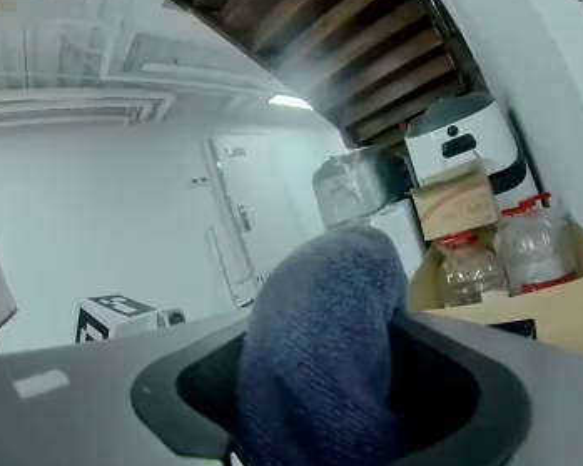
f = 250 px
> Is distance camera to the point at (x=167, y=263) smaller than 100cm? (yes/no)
No.
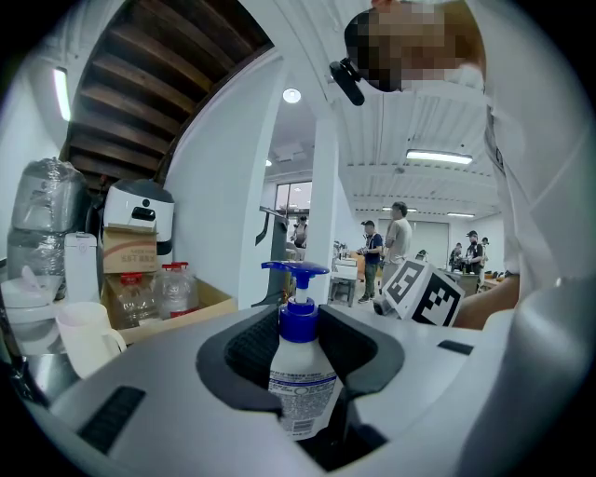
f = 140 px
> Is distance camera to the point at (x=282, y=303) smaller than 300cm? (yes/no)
Yes.
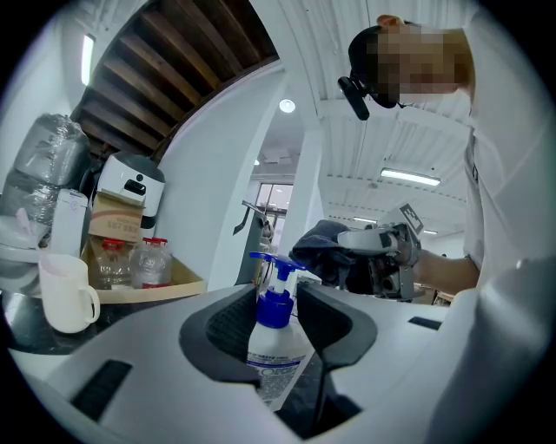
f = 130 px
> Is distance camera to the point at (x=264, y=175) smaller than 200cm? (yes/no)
No.
